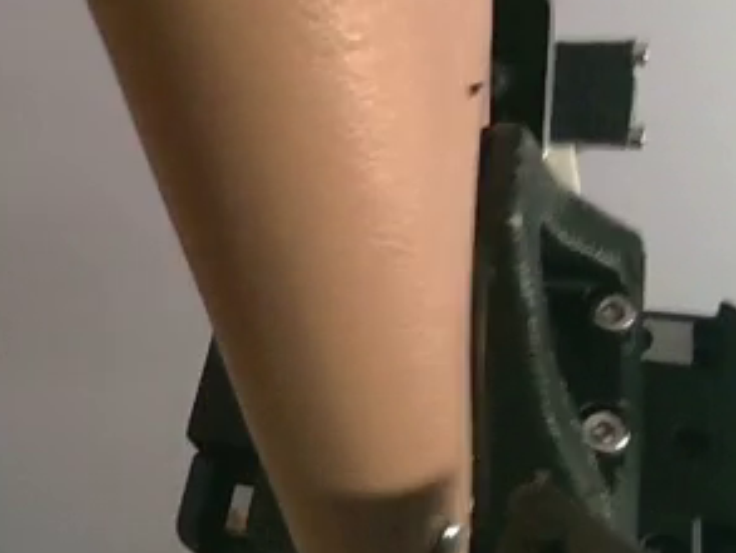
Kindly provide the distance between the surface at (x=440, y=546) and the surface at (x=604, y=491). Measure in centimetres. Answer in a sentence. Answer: In the real scene, the surface at (x=440, y=546) and the surface at (x=604, y=491) are separated by 5.2 centimetres, point to point.
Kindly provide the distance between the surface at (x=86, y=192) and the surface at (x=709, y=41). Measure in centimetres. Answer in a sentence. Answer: In the real scene, the surface at (x=86, y=192) and the surface at (x=709, y=41) are separated by 38.7 centimetres, point to point.
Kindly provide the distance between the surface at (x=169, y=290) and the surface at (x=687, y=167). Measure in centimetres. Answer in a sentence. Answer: In the real scene, the surface at (x=169, y=290) and the surface at (x=687, y=167) are separated by 31.9 centimetres, point to point.
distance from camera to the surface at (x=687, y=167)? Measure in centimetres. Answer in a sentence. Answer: The z-distance from the camera to the surface at (x=687, y=167) is 60.2 centimetres.
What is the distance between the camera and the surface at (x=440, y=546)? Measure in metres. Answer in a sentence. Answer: From the viewpoint of this photo, the surface at (x=440, y=546) is 0.108 metres away.
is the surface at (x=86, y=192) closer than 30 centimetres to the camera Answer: no
